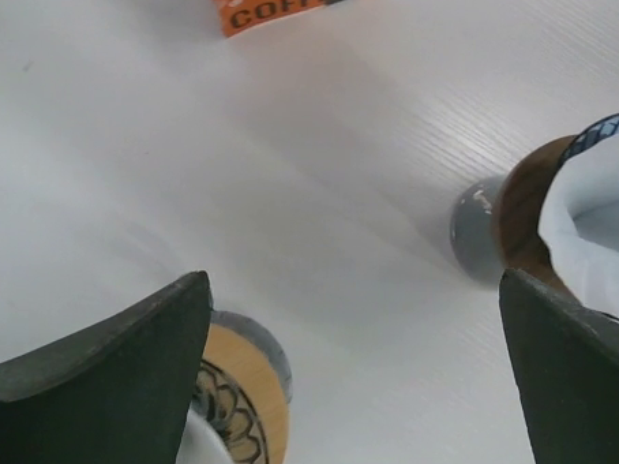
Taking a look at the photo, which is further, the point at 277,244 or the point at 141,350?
the point at 277,244

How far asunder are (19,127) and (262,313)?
23.3 centimetres

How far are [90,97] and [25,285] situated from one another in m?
0.150

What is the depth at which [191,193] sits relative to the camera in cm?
41.7

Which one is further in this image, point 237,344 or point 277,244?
point 277,244

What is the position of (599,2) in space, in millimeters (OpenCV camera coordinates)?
(244, -194, 420)

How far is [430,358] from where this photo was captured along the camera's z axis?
40.4cm

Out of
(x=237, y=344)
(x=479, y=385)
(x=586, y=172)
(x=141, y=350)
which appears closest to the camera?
(x=141, y=350)

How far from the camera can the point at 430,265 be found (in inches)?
16.09

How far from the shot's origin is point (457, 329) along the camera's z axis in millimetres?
405

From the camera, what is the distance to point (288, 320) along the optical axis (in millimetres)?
409

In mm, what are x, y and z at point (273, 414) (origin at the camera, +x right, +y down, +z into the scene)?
(-19, 100, 299)

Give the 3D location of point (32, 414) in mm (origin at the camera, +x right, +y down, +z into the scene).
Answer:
(-36, 24, 74)

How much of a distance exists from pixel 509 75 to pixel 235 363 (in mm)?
309

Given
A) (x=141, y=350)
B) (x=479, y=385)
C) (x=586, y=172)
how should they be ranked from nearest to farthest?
(x=141, y=350)
(x=586, y=172)
(x=479, y=385)

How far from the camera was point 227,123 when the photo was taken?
42.0 cm

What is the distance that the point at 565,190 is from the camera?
0.723ft

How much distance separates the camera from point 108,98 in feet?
1.391

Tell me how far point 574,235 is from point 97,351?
20.6cm

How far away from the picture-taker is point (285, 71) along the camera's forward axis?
16.61 inches

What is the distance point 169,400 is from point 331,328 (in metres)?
0.291

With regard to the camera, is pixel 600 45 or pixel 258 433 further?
pixel 600 45

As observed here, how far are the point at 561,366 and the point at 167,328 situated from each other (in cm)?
8.3
